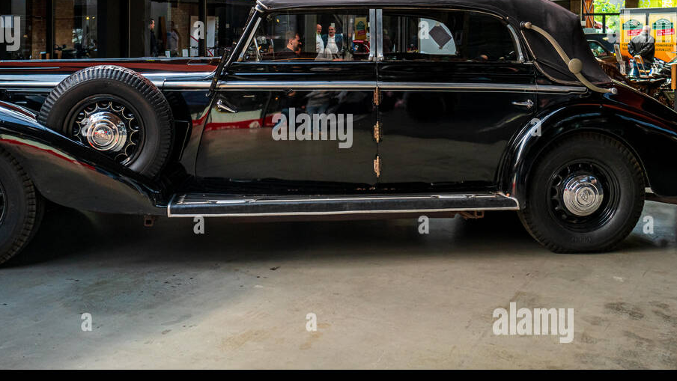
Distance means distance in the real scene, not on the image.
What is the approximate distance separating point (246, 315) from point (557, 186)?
7.52ft

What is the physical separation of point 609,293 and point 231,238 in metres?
2.60

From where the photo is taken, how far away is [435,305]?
4.24 meters

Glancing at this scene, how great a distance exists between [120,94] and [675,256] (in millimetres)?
3693

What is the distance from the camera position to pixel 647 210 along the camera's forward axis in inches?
274

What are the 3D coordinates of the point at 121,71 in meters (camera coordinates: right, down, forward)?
(-1.32, -0.72, 4.83)

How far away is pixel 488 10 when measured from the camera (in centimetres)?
525

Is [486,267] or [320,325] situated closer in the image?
[320,325]

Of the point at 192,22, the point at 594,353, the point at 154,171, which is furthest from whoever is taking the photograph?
the point at 192,22

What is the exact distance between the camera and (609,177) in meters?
5.23

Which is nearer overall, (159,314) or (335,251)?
(159,314)

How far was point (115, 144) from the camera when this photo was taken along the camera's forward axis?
4939mm

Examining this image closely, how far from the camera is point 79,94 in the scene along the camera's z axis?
16.0 ft

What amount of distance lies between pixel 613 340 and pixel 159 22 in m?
10.3

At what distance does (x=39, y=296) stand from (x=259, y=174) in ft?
4.99

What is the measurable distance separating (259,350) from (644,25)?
7755 mm

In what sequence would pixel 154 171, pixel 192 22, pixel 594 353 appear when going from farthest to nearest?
pixel 192 22 → pixel 154 171 → pixel 594 353

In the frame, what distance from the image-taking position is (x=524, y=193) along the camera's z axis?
5.08 m

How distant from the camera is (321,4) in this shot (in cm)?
514

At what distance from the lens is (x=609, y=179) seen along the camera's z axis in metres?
5.24

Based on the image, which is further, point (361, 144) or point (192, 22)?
point (192, 22)

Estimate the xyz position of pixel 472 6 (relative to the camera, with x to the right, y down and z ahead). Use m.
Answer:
(0.87, -1.20, 5.23)
